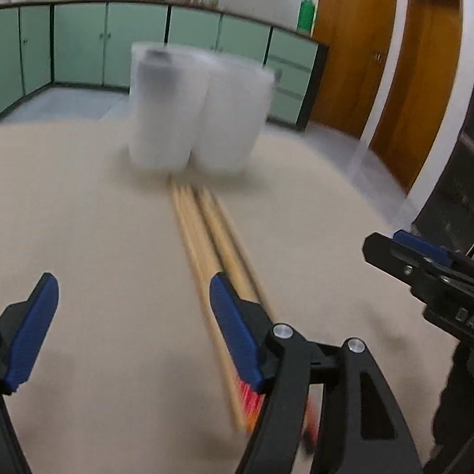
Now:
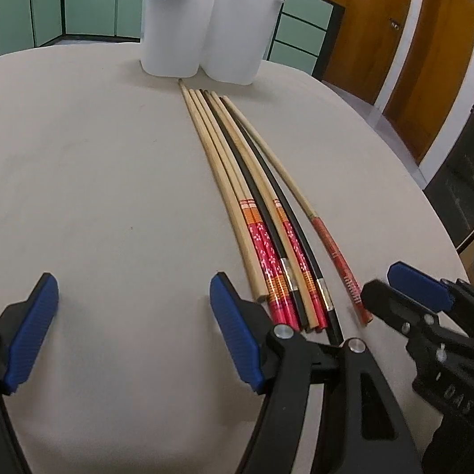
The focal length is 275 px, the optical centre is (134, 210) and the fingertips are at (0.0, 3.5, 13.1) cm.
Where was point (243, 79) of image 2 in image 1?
[235, 166]
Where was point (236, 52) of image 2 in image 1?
[228, 141]
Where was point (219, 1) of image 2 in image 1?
[212, 89]
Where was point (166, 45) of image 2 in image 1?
[155, 138]
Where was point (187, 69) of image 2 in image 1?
[177, 162]
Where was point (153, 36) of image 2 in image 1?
[143, 127]
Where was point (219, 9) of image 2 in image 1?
[211, 96]
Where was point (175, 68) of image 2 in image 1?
[164, 161]
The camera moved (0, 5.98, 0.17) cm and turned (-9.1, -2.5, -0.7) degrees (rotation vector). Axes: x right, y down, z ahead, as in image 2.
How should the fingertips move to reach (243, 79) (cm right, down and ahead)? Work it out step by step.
In image 1: (235, 166)
Lens distortion: too large to triangulate
Depth by eye ≈ 27.5 cm
Right of the camera ≈ 12.7 cm
Down from the camera ≈ -15.3 cm
From the fingertips = (right, down, depth) - fingertips = (12.7, -15.3, 27.5) - (0.0, 3.5, 13.1) = (12.7, -18.8, 14.4) cm
Between the fingers? no
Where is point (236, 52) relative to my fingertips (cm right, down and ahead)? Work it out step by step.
In image 1: (228, 141)
Lens distortion: too large to triangulate
Depth by eye ≈ 24.8 cm
Right of the camera ≈ 11.1 cm
Down from the camera ≈ -17.2 cm
From the fingertips = (right, down, depth) - fingertips = (11.1, -17.2, 24.8) - (0.0, 3.5, 13.1) = (11.1, -20.7, 11.7) cm
Between the fingers? no
